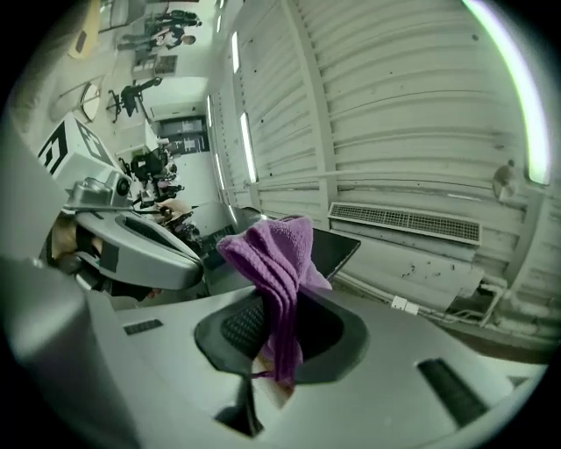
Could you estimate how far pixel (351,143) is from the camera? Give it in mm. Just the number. 1117
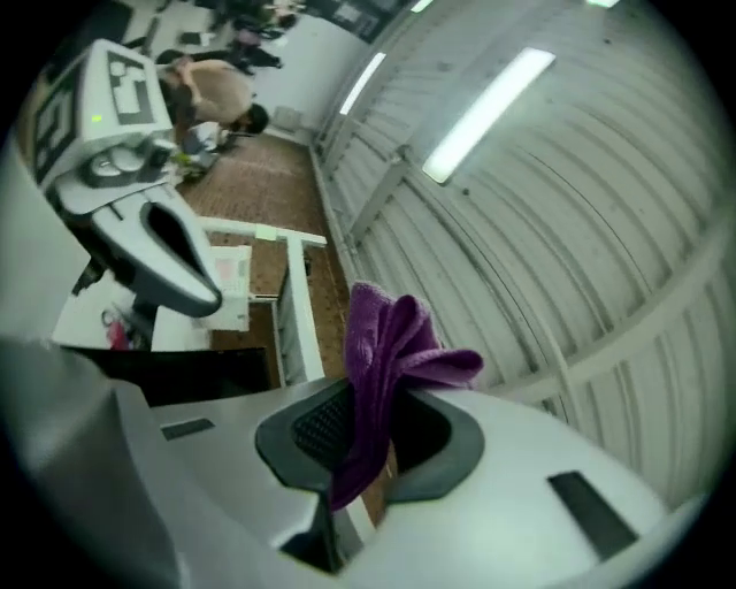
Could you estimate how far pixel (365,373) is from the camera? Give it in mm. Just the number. 89
